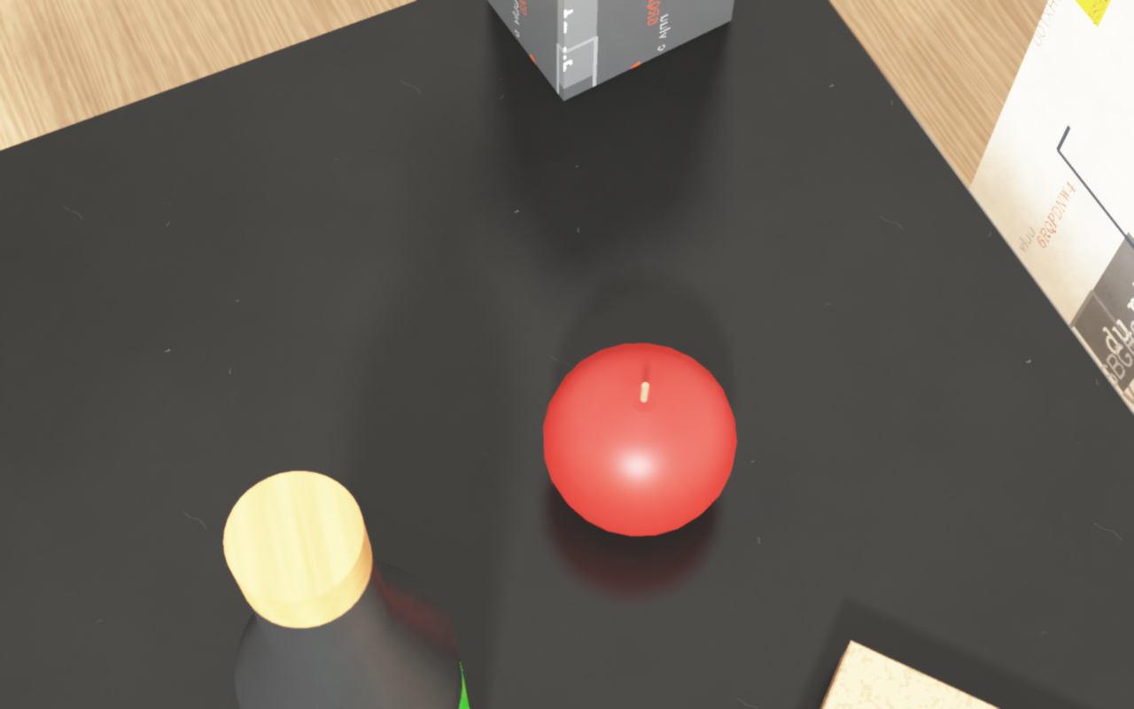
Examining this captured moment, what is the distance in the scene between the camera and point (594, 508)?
535 mm

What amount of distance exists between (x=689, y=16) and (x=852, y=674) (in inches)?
11.93

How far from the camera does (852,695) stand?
0.519 meters

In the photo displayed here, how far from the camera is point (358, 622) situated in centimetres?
34.5

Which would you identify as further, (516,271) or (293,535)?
(516,271)

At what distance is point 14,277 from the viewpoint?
2.047ft

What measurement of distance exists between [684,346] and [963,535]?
131 millimetres

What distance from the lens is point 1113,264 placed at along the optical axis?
1043 mm

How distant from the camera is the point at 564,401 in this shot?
0.538m

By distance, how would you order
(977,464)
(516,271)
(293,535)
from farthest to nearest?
(516,271) > (977,464) > (293,535)

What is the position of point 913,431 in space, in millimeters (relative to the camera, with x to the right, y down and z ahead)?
(137, 30, 593)

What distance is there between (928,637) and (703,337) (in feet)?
0.484

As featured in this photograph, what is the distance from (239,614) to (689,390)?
0.185 m

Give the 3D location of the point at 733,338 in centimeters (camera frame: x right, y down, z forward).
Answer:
(6.8, -0.7, 61.3)

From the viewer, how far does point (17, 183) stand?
64.6 cm

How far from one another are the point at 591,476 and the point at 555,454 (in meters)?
0.018

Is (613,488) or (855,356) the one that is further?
(855,356)

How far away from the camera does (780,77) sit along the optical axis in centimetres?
67.6

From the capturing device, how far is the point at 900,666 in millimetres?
524

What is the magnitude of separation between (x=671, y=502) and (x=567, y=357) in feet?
0.332

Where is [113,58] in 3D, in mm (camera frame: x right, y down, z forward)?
(-528, -346, 1758)

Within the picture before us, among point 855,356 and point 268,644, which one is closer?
point 268,644

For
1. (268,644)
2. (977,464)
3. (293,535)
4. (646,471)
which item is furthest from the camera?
(977,464)
